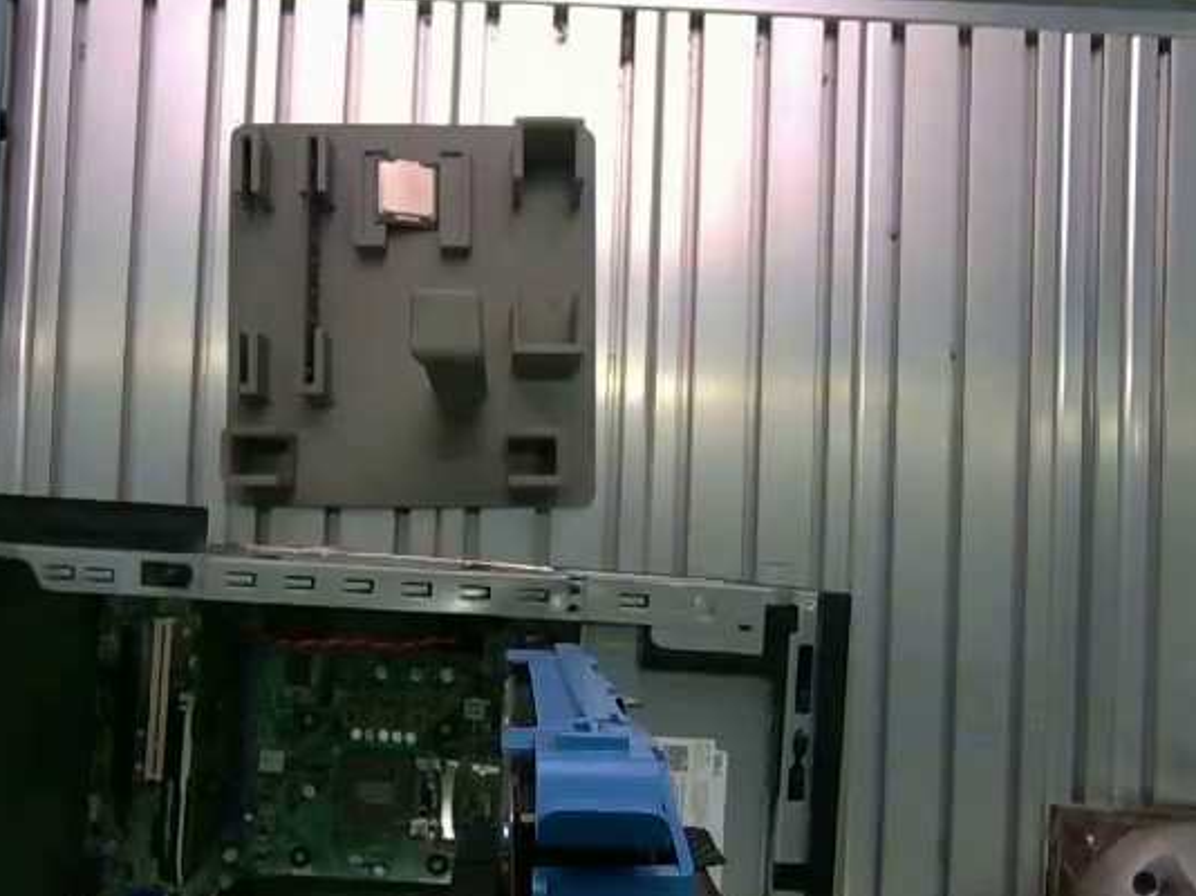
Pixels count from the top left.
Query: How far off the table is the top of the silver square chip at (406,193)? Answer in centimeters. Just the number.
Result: 2.2
